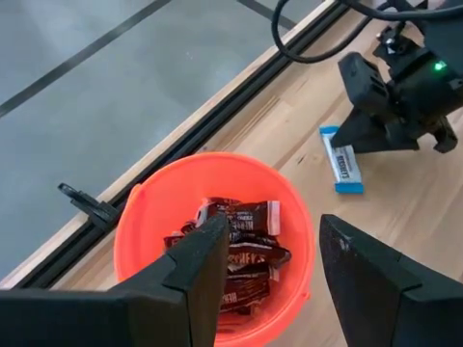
the orange cup @ column 226, row 174 depth along approach from the gripper tips	16.4 cm
the orange cup @ column 226, row 174 left or right of hand	Left
